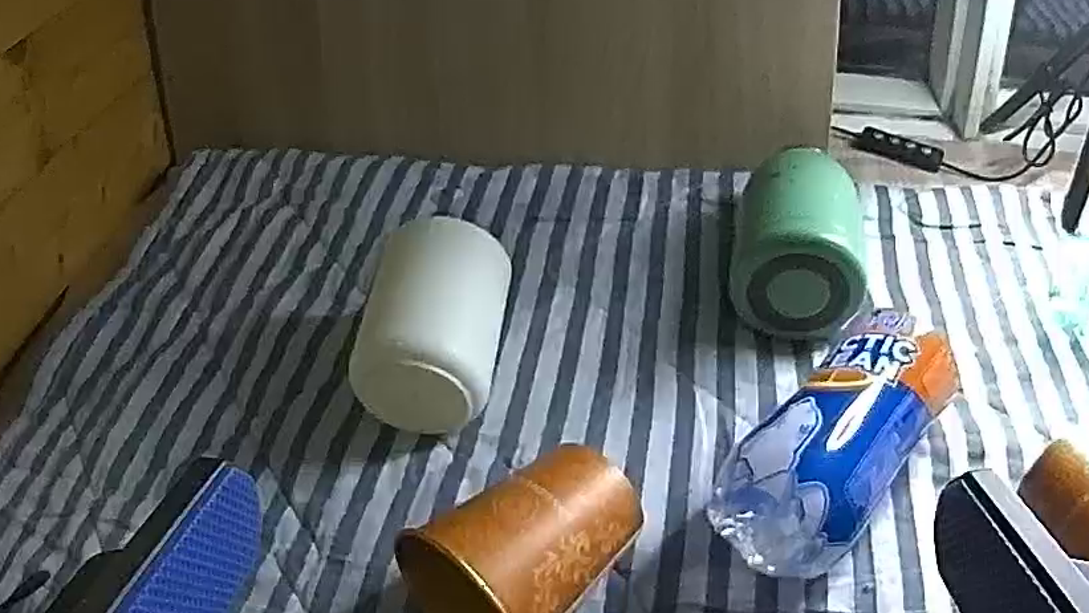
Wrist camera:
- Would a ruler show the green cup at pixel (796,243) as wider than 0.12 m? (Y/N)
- N
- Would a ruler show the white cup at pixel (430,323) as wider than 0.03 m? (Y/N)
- Y
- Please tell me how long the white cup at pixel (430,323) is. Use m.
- ~0.116 m
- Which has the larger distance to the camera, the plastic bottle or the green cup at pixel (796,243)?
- the green cup
